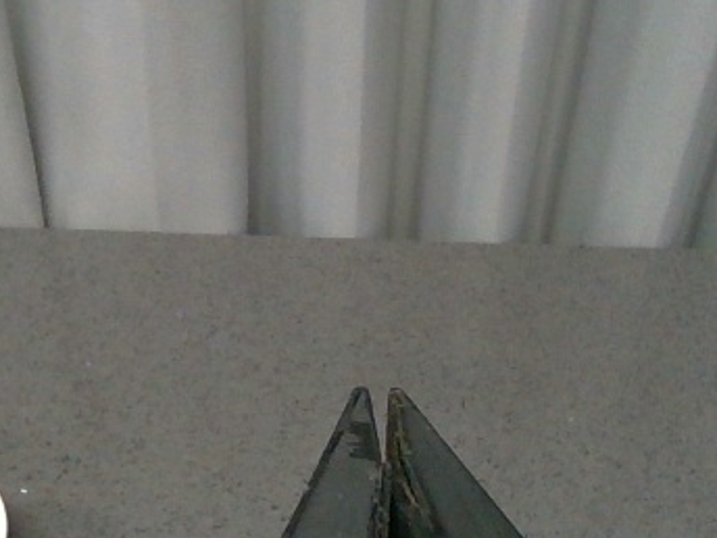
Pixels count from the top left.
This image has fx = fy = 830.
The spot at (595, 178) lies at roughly 0.719 metres from the camera.
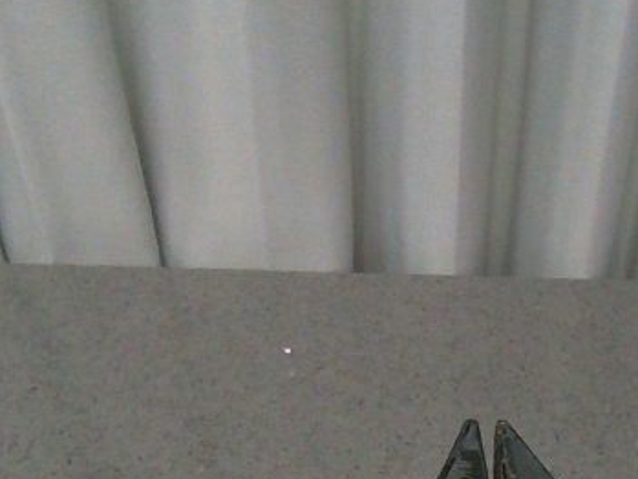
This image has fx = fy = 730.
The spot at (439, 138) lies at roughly 0.590 metres from the camera.
